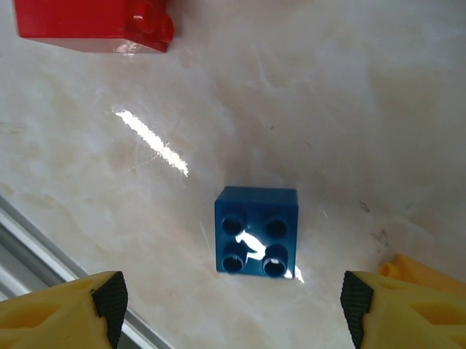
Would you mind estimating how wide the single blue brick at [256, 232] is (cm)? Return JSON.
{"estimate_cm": 3.1}
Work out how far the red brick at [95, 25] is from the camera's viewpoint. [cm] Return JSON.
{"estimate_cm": 8.7}
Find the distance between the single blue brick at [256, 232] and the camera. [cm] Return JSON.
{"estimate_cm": 10.7}
